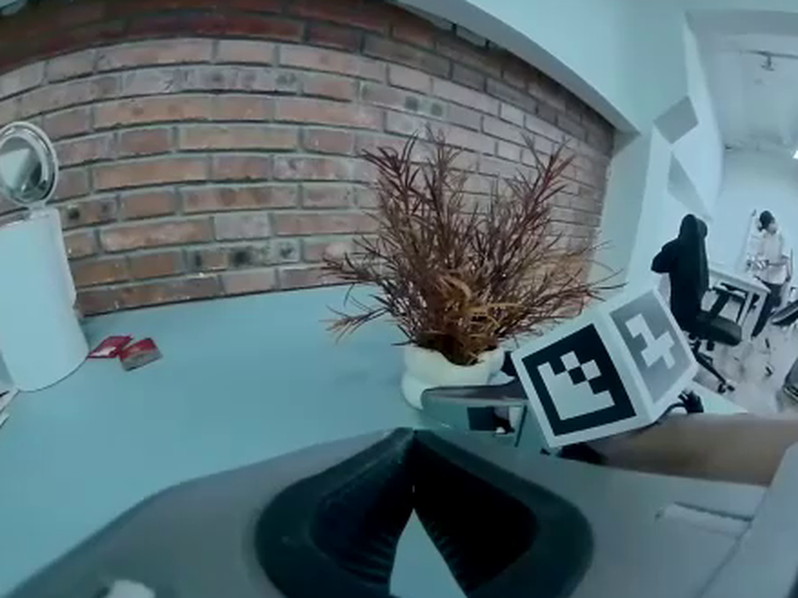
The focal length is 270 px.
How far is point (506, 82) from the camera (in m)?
0.66
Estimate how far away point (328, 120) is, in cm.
49.7
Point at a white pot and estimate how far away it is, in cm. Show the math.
Pixel: (428, 369)
Edge pixels: (402, 376), (488, 380)
Size in the image = sqrt((488 - 402)^2 + (380 - 376)^2) = 86 px
True size ≈ 8.6 cm
Depth = focal length * true size / size in the image = 270 * 8.6 / 86 = 27.0 cm
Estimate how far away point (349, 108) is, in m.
0.51
